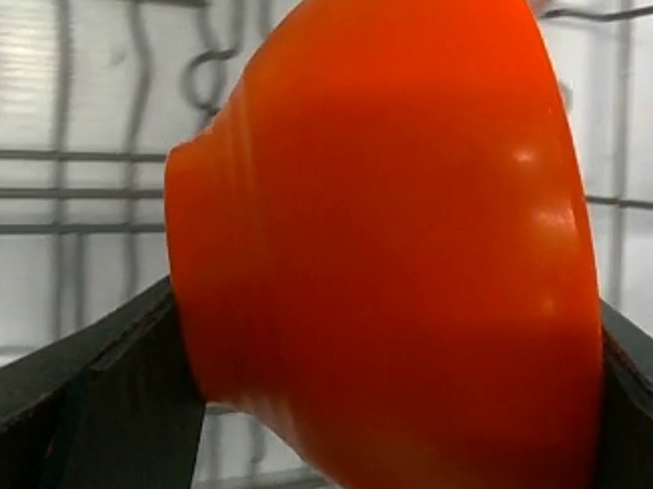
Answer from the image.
What's the 3D distance point <621, 21> to point <139, 261>, in centimetres? Format: JSON
Answer:
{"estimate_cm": 30.2}
What's the 3D distance point <325, 279> to point <553, 169>, in centimetres? Format: JSON
Answer:
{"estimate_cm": 3.3}
What's the 3D distance point <355, 185> to point <11, 327>, in centimetres? Format: JSON
Answer:
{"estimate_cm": 27.8}
Report the depth value at point <11, 327>. Use centimetres. Format: JSON
Answer:
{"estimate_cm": 34.3}
How far into the scene is point <387, 241>, counting from the camera, in centimetres? Format: JSON
Answer:
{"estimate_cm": 10.0}
Between point <621, 21> and point <553, 169>, what's closest to the camera? Format: JSON
Answer:
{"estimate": "point <553, 169>"}
